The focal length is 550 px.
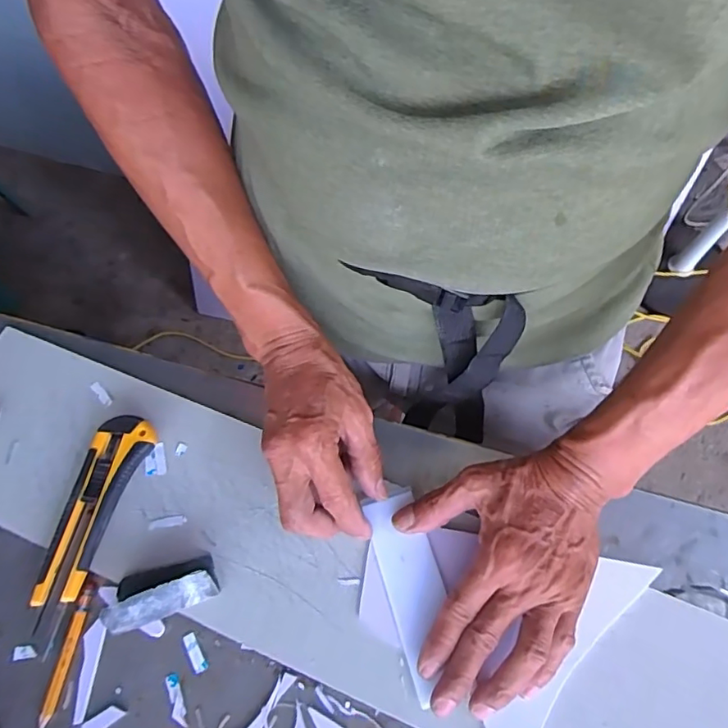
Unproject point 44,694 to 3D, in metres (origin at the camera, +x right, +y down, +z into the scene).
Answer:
(-0.204, 0.212, 0.347)

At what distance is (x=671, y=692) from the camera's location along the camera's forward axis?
13.73 inches

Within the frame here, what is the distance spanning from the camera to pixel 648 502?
0.403 meters

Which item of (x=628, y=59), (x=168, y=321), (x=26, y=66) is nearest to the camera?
(x=628, y=59)

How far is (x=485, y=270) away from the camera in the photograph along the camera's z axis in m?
0.288

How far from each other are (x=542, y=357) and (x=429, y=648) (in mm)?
225

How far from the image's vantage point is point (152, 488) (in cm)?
40.9

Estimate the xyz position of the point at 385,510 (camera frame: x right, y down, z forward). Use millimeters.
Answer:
(16, 106, 392)

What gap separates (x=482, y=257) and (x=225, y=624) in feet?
0.960

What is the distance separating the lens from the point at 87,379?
0.446 meters

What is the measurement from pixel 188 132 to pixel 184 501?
0.255 m

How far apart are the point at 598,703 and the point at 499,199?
32.0 centimetres

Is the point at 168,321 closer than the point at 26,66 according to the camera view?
Yes

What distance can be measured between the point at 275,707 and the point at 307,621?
0.054m

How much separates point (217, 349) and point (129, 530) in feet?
3.078

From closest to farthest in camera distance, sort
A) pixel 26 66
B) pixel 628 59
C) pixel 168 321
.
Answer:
pixel 628 59 < pixel 168 321 < pixel 26 66

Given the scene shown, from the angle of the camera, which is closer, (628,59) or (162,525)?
(628,59)

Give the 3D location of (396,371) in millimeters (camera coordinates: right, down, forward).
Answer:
(28, 7, 467)

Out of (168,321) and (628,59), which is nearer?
(628,59)

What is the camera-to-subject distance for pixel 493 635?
0.337 meters

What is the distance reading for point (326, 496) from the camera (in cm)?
35.3

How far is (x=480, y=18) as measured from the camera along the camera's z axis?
213mm

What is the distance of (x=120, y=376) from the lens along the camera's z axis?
44.7cm
